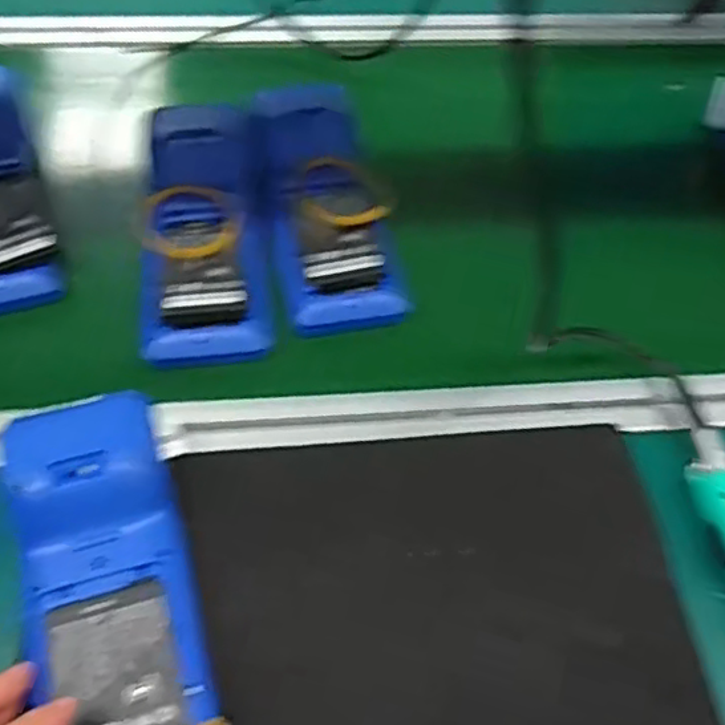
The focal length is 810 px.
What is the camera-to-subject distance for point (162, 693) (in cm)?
37.8

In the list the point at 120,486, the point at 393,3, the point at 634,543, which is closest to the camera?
the point at 120,486

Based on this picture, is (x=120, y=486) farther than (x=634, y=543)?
No

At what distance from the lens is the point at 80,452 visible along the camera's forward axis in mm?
418

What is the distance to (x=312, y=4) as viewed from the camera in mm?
829

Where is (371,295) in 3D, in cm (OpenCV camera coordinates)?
(0.6, -4.5, 55.3)

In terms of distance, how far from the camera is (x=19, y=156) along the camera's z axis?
24.87 inches

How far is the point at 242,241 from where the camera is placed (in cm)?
59.0

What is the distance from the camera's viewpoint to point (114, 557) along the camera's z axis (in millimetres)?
415

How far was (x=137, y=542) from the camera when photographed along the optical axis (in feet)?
1.374

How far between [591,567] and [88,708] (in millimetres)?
286

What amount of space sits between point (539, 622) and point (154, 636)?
22.6 centimetres

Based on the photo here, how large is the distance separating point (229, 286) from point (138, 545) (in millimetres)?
188

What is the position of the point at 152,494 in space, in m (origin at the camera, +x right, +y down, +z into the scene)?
(-0.110, 0.070, 0.425)

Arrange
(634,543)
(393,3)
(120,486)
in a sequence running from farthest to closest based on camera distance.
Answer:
(393,3) → (634,543) → (120,486)

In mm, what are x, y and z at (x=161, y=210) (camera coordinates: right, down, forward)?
(-144, -109, 586)

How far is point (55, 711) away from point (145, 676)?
0.048 meters

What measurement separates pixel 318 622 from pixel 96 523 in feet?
0.487

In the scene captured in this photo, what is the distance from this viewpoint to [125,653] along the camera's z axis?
39.0 cm

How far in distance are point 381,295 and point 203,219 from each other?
0.146 metres

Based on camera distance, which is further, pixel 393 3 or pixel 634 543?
pixel 393 3

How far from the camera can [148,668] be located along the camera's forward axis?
1.269 ft
